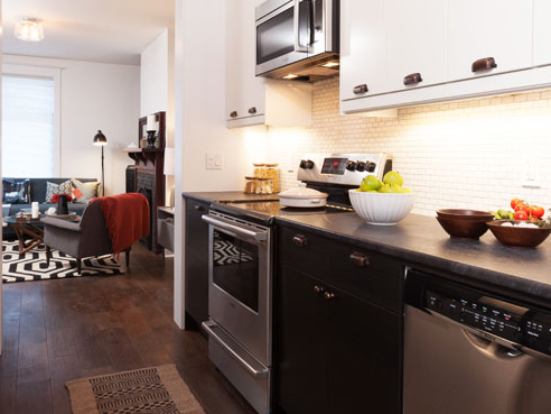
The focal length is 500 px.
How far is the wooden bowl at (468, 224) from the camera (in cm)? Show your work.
Endpoints: (435, 213), (493, 220)
Actual size ≈ 18.2 cm
Size in the image = sqrt((493 - 435)^2 + (220 - 213)^2) = 58 px
Depth = focal length * actual size / size in the image = 500 * 18.2 / 58 = 156.9 cm
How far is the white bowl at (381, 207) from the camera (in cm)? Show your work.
Endpoints: (350, 204), (413, 205)
Actual size ≈ 23.5 cm
Size in the image = sqrt((413 - 350)^2 + (205 - 204)^2) = 63 px
Depth = focal length * actual size / size in the image = 500 * 23.5 / 63 = 186.5 cm
